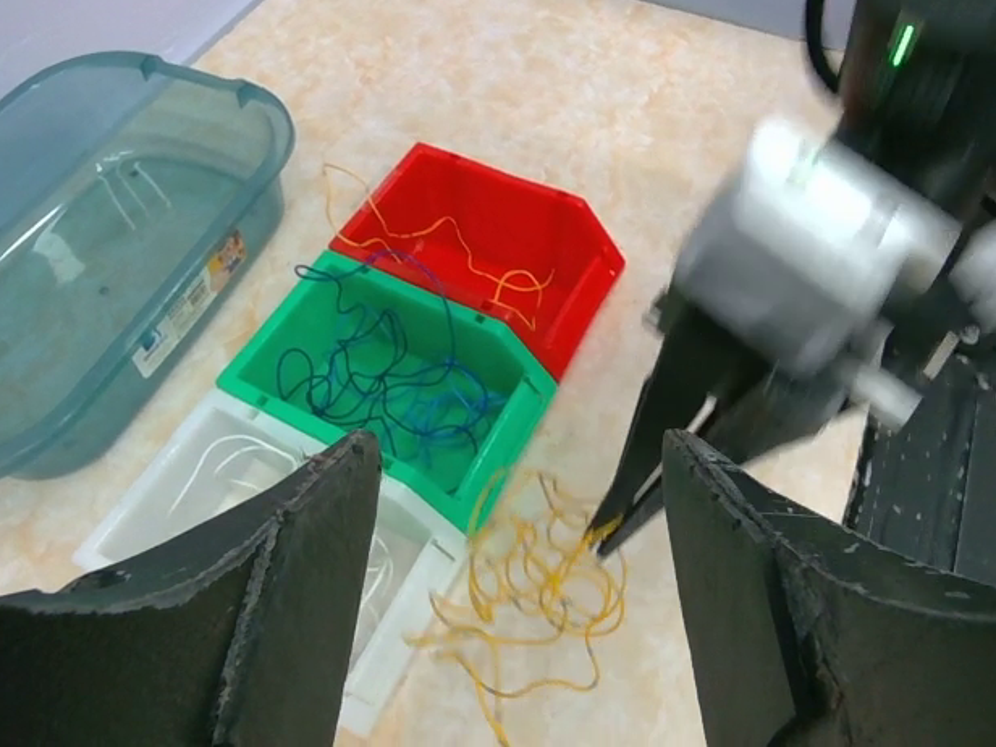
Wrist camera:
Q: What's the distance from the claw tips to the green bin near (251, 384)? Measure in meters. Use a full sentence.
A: The gap from the gripper tips to the green bin near (251, 384) is around 0.330 meters.
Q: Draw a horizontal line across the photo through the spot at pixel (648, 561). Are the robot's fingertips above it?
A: Yes.
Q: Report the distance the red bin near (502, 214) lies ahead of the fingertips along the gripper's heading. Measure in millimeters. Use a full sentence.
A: The red bin near (502, 214) lies ahead of the gripper tips, along the gripper axis, by 350 millimeters.
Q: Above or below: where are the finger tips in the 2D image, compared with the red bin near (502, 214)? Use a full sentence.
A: The finger tips appear below the red bin near (502, 214) in the 2D image.
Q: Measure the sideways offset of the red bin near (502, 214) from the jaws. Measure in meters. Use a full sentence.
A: The side offset from the fingertips to the red bin near (502, 214) works out to 0.014 meters left.
